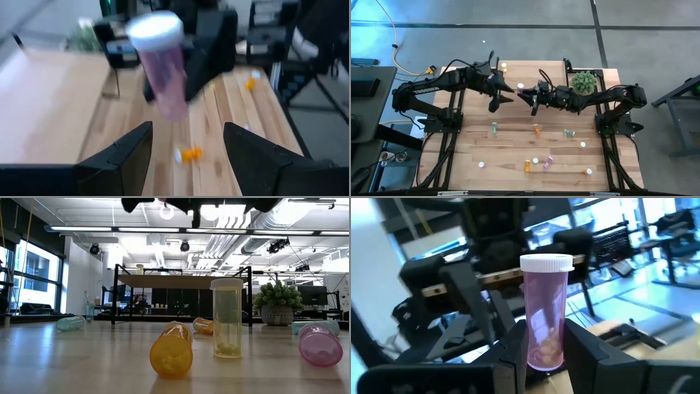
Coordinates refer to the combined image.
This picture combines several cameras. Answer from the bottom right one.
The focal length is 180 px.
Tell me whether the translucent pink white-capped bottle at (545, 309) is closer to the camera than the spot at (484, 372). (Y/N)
N
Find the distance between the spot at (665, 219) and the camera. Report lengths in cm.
264.7 cm
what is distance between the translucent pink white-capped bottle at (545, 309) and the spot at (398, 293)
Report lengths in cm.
339.6 cm
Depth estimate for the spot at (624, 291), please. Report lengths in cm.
301.1 cm
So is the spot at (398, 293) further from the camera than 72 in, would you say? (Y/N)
Y
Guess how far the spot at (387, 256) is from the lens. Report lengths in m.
2.748 m
